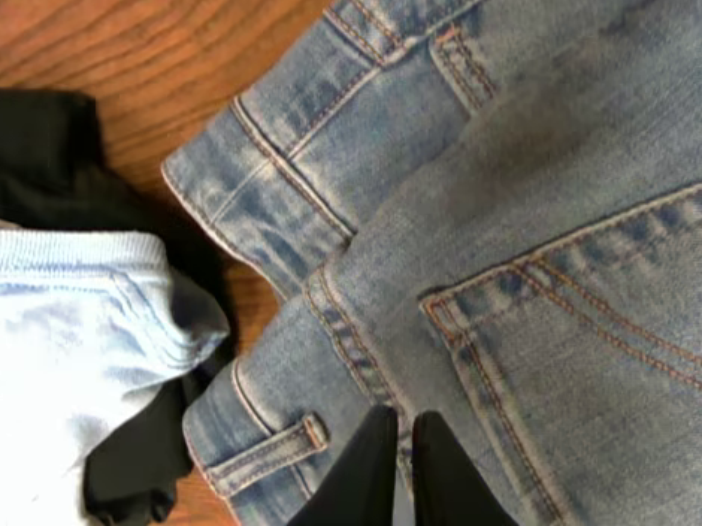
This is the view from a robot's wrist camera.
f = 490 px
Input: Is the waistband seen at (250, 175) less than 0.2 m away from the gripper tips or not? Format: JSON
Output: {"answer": true}
